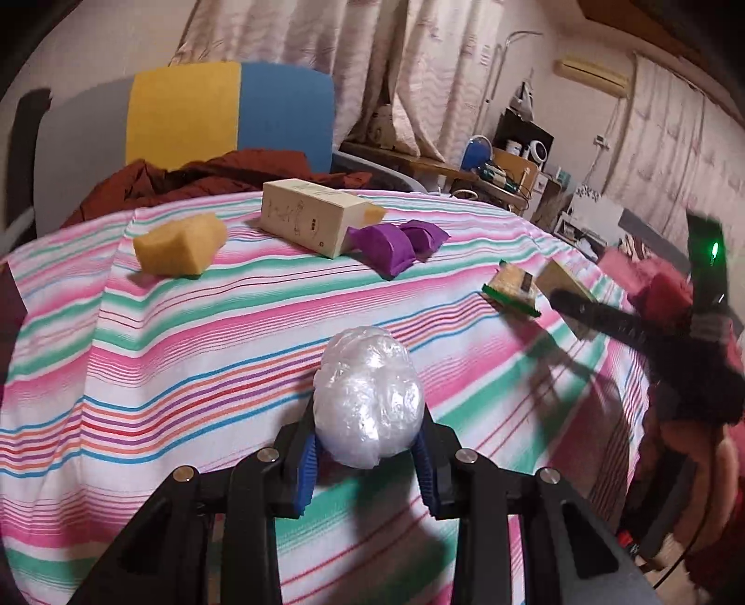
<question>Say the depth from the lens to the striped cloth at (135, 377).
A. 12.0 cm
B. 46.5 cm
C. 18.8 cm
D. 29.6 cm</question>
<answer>A</answer>
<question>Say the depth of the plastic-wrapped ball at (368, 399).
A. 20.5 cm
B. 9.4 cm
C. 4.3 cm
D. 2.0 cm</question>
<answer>B</answer>
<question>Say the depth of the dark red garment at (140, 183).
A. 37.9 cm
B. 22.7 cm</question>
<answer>A</answer>
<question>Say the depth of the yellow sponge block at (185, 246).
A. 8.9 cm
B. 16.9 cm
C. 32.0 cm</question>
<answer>B</answer>
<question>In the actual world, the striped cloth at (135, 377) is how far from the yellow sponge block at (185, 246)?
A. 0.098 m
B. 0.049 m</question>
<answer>A</answer>
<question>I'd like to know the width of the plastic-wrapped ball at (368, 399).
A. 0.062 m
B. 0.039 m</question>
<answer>B</answer>
